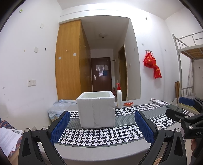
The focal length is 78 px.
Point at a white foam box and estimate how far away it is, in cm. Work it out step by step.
Position in the image: (96, 109)
Endpoints: (78, 110), (115, 108)
Size in the image = √((115 − 78)² + (110 − 108)²) = 37 px
True size ≈ 17.3 cm
Depth = focal length × true size / size in the image = 78 × 17.3 / 37 = 36.5 cm
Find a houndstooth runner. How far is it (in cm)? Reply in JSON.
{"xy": [101, 134], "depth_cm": 31.1}
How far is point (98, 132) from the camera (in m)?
0.33
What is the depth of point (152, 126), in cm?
6.6
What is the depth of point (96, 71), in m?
4.02
